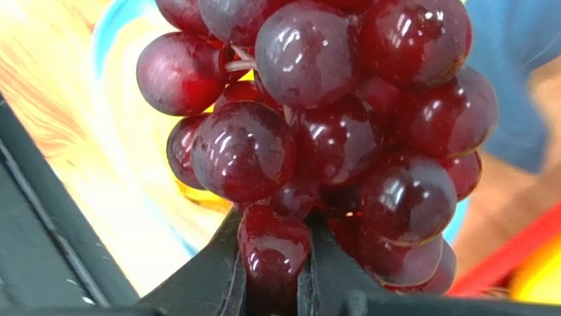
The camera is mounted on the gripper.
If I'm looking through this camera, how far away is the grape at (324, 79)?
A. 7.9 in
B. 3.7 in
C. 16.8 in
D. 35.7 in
B. 3.7 in
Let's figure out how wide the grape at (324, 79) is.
0.8 in.
